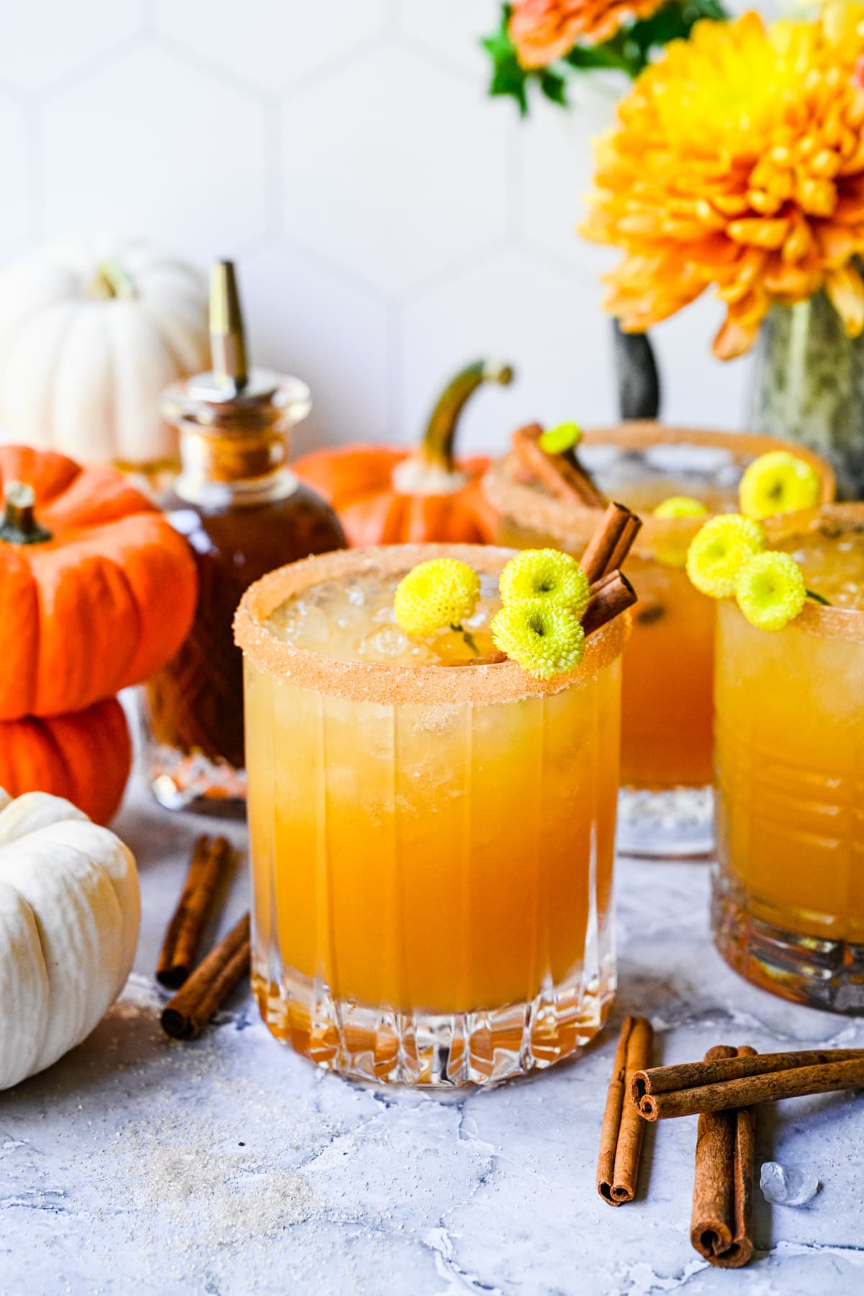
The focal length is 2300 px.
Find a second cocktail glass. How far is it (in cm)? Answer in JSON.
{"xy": [659, 609], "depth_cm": 60.9}
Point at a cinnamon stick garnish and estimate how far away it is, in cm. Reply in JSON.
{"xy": [724, 1179], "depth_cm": 48.3}
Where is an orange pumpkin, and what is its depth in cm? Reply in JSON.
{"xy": [411, 477], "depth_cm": 76.3}
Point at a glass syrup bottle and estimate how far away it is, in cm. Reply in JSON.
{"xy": [225, 552], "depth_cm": 63.4}
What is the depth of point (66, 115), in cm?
82.3
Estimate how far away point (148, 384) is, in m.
0.773
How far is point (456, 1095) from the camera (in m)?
0.519
